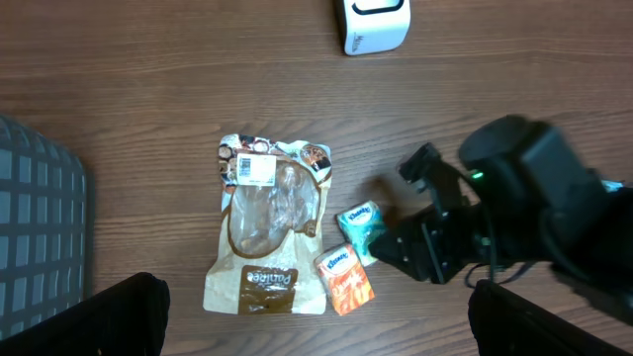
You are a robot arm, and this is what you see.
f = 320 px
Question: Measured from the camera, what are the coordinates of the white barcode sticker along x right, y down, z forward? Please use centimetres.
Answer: (-8.0, -1.8, 41.0)

